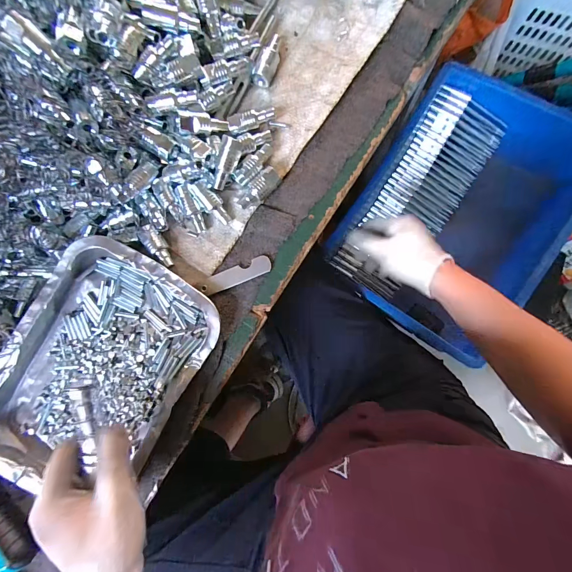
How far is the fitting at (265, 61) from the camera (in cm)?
33.1
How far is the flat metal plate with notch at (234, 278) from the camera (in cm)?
32.9
